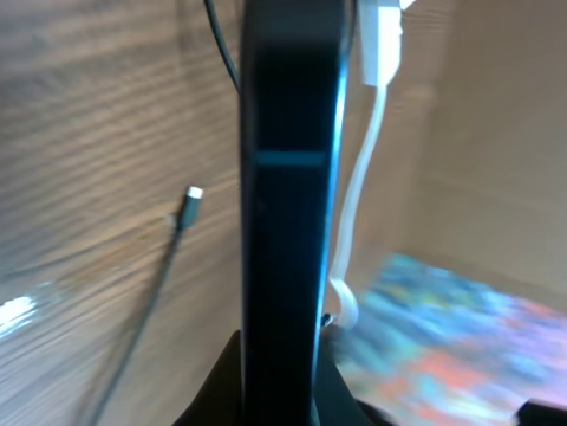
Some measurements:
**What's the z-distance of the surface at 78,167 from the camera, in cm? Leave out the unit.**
19.0

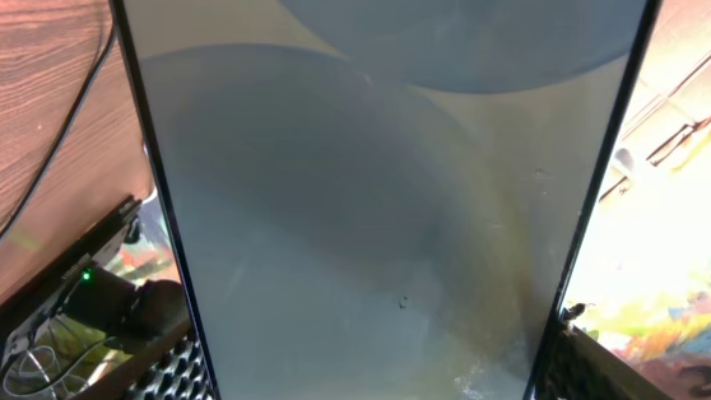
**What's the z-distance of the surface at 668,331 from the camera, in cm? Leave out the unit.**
115.8

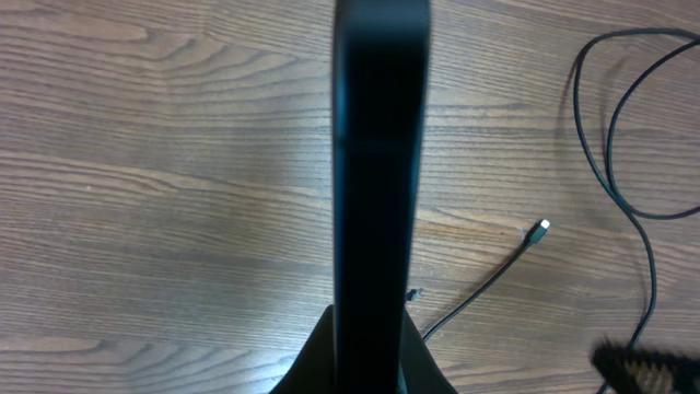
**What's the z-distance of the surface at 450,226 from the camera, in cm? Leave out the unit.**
36.6

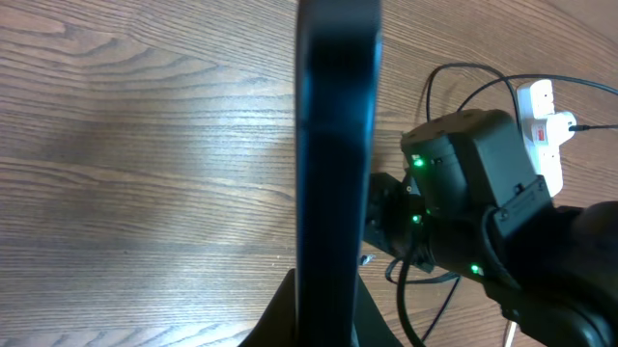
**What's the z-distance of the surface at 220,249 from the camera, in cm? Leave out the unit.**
34.8

